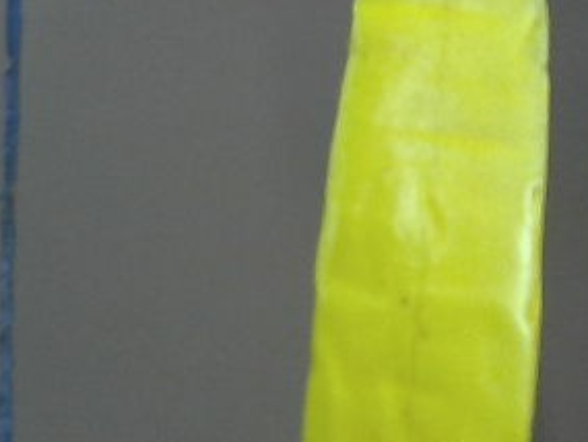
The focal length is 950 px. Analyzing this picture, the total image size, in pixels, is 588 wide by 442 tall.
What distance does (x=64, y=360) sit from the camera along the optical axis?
17.26 inches

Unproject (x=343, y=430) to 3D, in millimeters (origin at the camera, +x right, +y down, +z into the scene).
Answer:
(8, 33, 155)

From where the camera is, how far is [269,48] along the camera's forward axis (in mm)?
399

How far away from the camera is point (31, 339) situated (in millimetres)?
448

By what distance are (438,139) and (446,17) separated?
0.90 inches

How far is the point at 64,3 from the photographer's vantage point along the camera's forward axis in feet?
1.48

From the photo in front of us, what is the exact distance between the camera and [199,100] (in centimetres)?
41.4

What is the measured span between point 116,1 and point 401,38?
29.7cm

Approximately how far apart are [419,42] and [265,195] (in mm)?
234

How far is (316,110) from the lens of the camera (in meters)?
0.39

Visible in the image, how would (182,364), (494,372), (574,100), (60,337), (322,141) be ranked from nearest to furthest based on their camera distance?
(494,372) < (574,100) < (322,141) < (182,364) < (60,337)

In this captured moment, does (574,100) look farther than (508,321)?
Yes

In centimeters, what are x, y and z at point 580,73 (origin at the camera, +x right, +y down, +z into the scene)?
(10.4, -5.3, 34.1)

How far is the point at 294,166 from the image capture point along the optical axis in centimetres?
39.2

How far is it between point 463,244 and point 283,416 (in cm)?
24.4

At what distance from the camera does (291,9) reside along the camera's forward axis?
0.40m

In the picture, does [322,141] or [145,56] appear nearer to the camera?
[322,141]

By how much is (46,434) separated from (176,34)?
0.19 m

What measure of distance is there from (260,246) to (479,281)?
244mm

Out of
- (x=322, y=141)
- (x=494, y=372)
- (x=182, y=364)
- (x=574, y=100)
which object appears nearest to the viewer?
(x=494, y=372)

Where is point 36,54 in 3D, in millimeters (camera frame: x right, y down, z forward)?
(-124, -80, 456)

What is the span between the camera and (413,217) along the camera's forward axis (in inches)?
6.27
